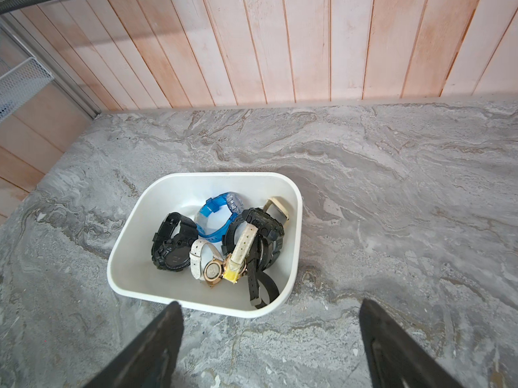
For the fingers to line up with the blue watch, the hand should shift 7.1 cm to the left.
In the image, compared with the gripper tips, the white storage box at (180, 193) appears higher.
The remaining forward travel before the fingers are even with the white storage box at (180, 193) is 26.0 cm.
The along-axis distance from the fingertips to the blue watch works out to 22.8 cm.
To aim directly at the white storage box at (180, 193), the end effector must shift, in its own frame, down.
